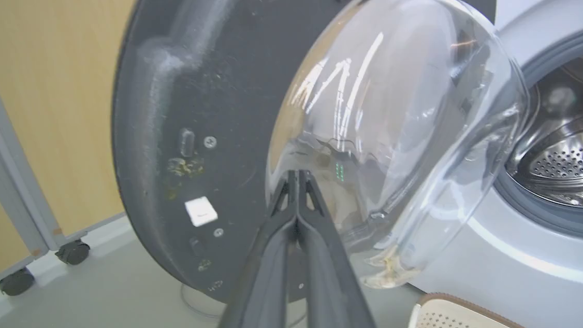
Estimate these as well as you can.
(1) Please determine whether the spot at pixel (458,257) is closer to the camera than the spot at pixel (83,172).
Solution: Yep.
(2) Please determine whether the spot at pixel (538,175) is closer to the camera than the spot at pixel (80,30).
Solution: Nope.
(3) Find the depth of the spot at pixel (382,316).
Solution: 0.579 m.
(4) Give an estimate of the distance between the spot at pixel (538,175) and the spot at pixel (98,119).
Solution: 1.174 m.
